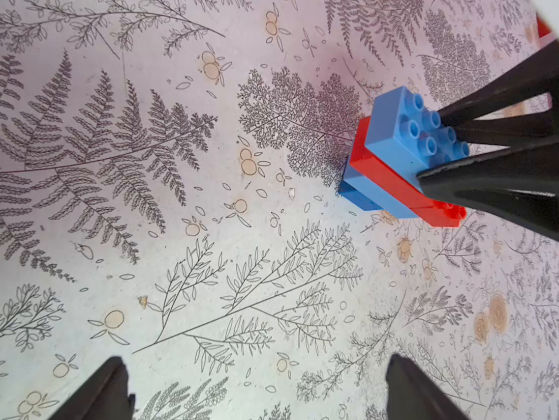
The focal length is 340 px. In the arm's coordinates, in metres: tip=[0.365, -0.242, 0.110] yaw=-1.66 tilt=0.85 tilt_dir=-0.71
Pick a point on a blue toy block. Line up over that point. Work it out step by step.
Blue toy block: at (409, 139)
Going straight down, the gripper lands at: (157, 313)
Gap right in the image ~ 0.095 m
Gap up in the image ~ 0.080 m
Image right, in the arm's axes = (cos(yaw), sin(yaw)) = (cos(-1.66), sin(-1.66)) = (-0.089, -0.996)
Image up, in the arm's axes = (-sin(yaw), cos(yaw)) = (0.996, -0.089)
Move = gap right * image right + gap up * image up = 0.095 * (-0.089, -0.996) + 0.080 * (0.996, -0.089) = (0.071, -0.102) m
Goal = tip + move = (0.365, -0.242) + (0.071, -0.102) = (0.436, -0.344) m
Distance to move = sqrt(0.071**2 + (-0.102)**2) = 0.124 m
Lined up to begin with (within 0.02 m)? 0.124 >= 0.02, so no
